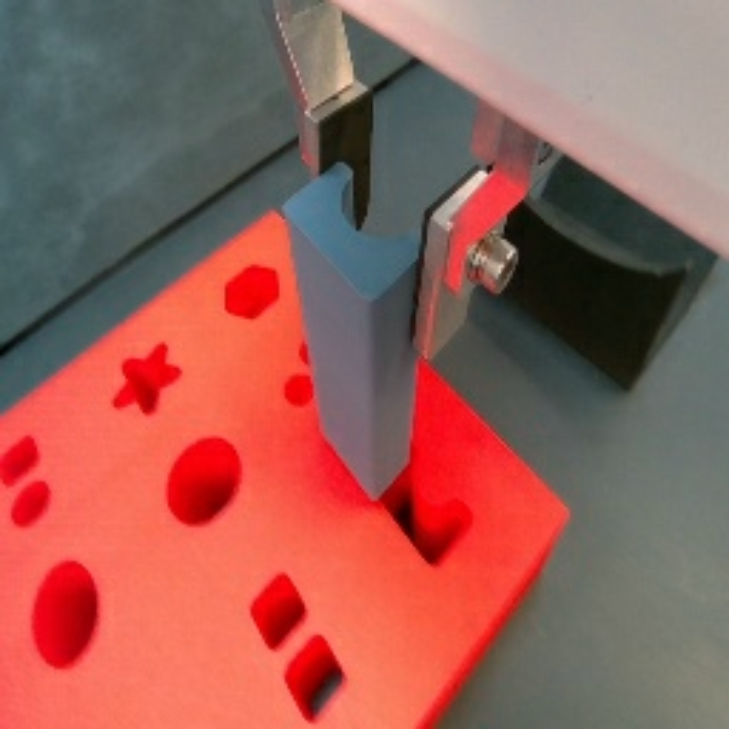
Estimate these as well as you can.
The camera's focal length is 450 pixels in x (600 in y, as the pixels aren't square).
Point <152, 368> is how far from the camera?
From where the picture was taken, point <152, 368> is about 25.7cm away.
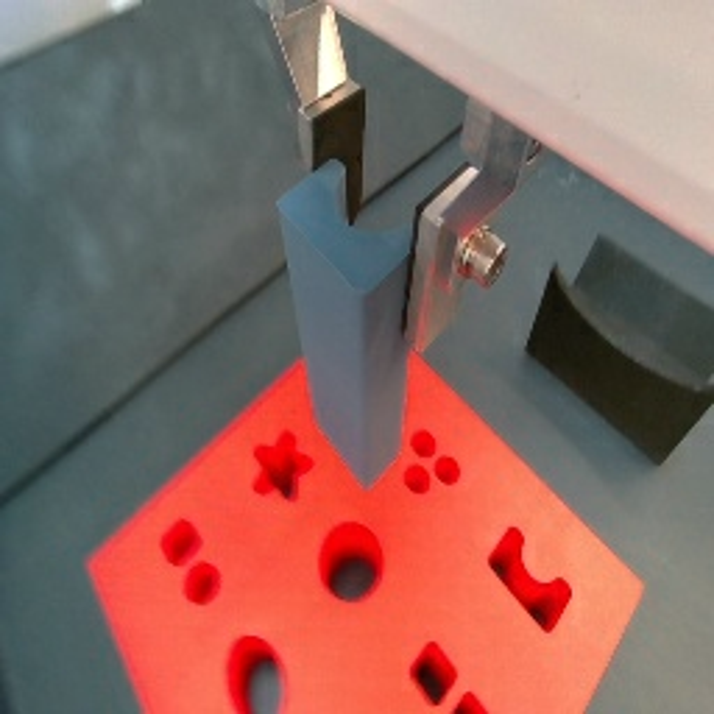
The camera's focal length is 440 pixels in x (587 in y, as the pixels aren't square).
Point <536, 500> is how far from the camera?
From where the picture was taken, point <536, 500> is about 26.7cm away.
